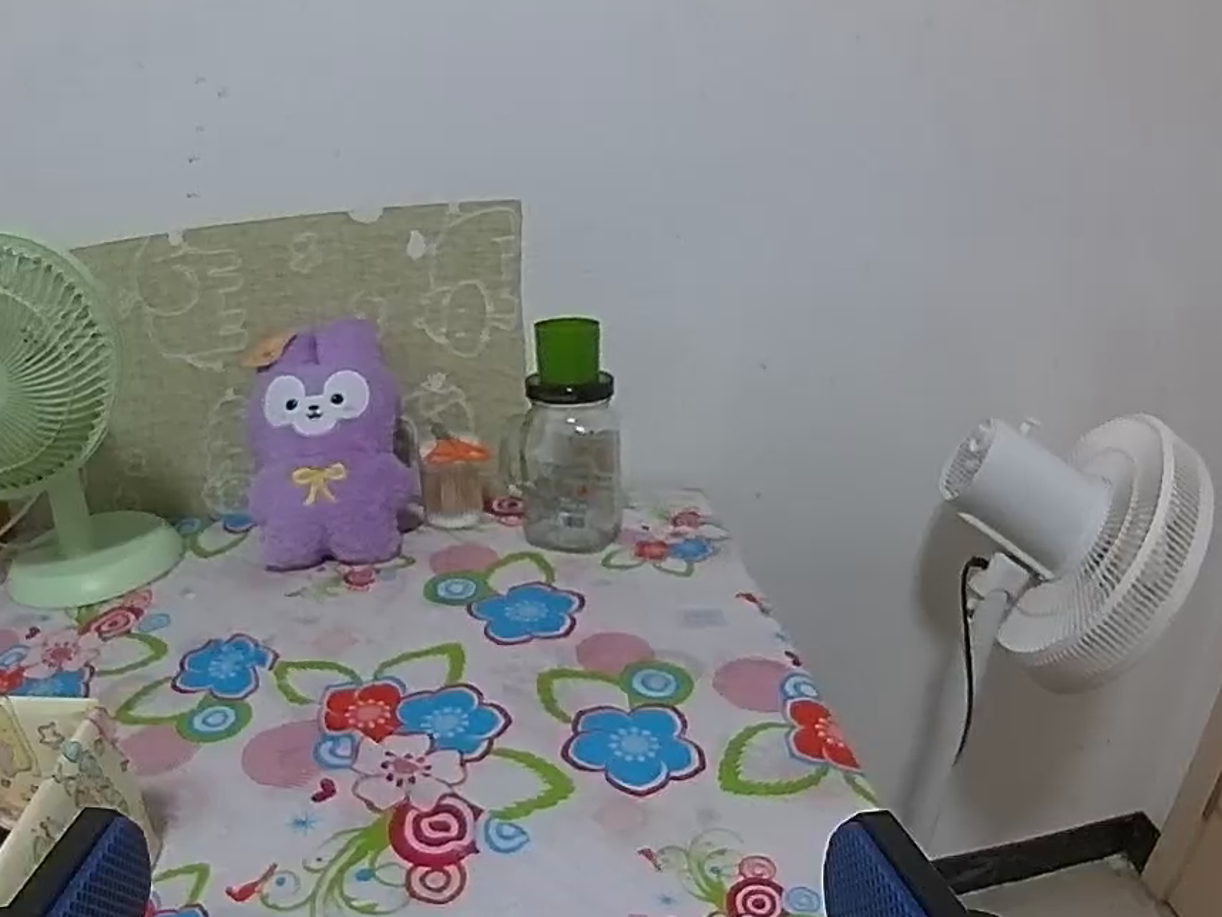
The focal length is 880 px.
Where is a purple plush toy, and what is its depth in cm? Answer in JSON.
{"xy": [329, 490], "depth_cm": 70.6}
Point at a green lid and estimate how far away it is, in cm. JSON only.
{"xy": [566, 342], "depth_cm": 66.0}
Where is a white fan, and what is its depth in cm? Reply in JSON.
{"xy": [1104, 534], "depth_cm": 66.1}
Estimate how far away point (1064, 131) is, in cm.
68.8
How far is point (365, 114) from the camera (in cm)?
69.8
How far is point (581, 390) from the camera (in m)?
0.672
